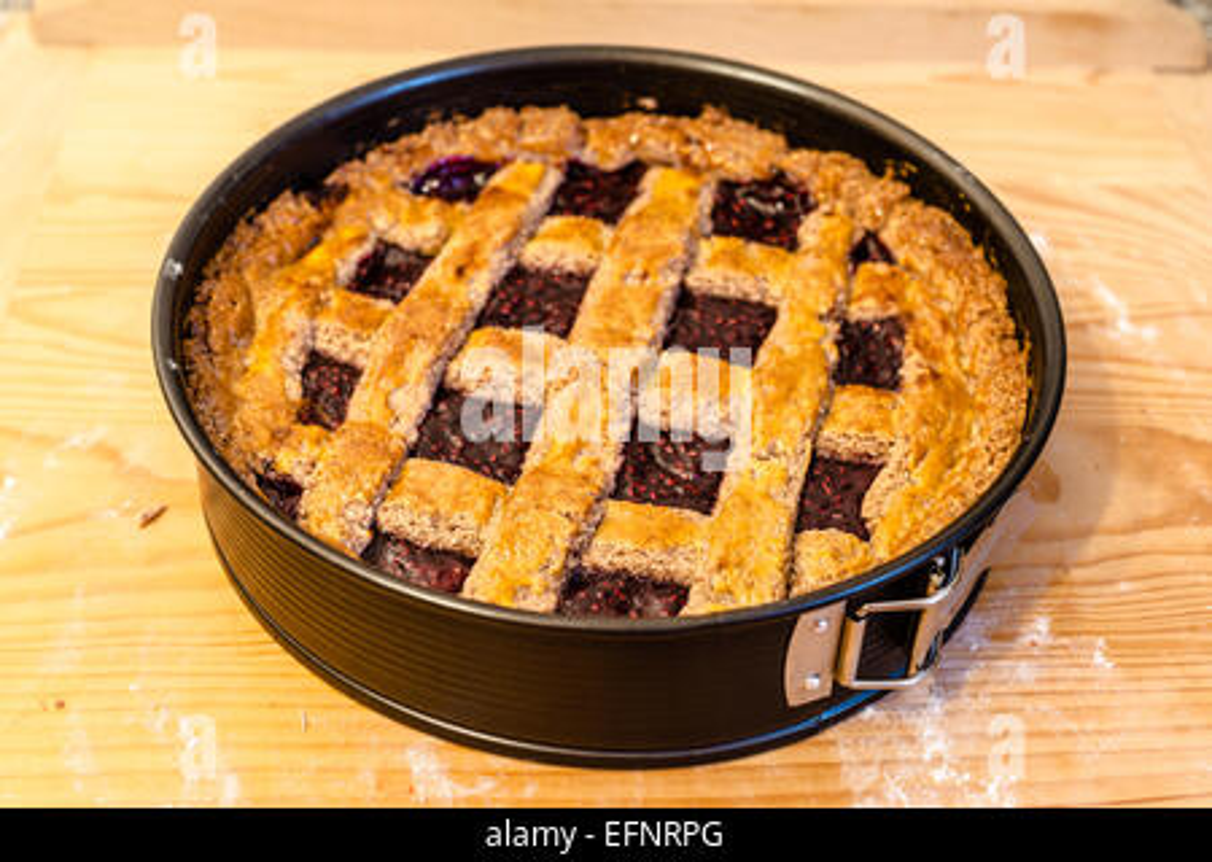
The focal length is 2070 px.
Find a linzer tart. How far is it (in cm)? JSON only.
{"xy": [607, 359], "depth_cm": 61.3}
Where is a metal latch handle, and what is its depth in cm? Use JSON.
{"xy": [925, 634], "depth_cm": 54.5}
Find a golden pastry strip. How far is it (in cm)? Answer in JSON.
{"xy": [593, 400], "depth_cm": 60.2}
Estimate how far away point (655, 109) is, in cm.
69.6
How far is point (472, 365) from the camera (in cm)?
61.2
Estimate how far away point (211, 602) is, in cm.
59.4
